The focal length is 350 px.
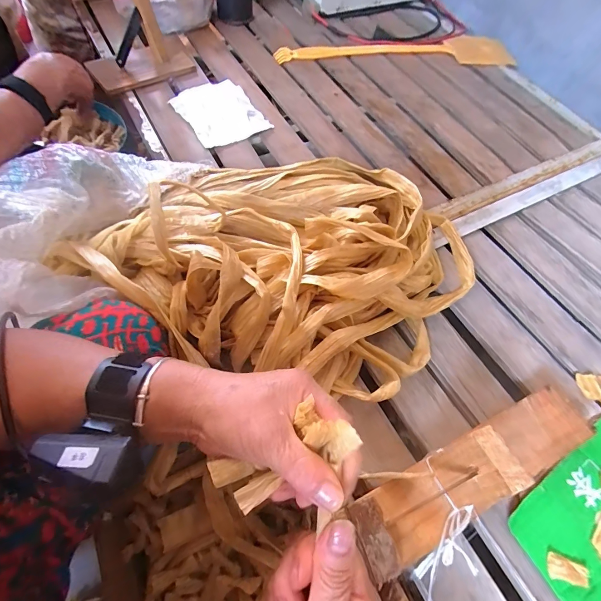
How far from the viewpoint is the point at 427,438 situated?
359 mm

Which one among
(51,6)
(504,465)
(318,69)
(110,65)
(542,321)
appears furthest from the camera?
(51,6)

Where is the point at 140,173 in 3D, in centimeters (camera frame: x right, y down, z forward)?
(-22.4, -17.7, 48.4)

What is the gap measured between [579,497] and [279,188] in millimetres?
480

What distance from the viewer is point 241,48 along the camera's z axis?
74.2 centimetres

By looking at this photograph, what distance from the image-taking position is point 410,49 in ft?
2.453

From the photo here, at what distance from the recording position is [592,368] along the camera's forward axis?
41.4 cm

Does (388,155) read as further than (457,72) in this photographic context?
No

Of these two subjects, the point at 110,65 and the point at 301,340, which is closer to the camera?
the point at 301,340

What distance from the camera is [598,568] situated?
0.982 feet

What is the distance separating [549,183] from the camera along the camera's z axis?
58.3cm

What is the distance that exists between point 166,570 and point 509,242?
2.084ft

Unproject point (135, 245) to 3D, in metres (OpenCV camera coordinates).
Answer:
(-0.198, -0.066, 0.414)

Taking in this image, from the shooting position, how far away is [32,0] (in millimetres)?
771

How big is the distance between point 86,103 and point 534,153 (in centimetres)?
84.6

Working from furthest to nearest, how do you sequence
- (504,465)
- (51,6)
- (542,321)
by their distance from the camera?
(51,6), (542,321), (504,465)

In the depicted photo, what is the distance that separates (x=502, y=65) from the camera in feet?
2.528

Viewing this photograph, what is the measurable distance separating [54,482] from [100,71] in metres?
0.643

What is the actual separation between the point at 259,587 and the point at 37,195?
20.54 inches

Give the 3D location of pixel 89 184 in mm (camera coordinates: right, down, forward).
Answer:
(-285, -156, 467)

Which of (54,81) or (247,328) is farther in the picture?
(54,81)

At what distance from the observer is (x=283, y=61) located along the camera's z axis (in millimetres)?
717

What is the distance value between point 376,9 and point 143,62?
577mm
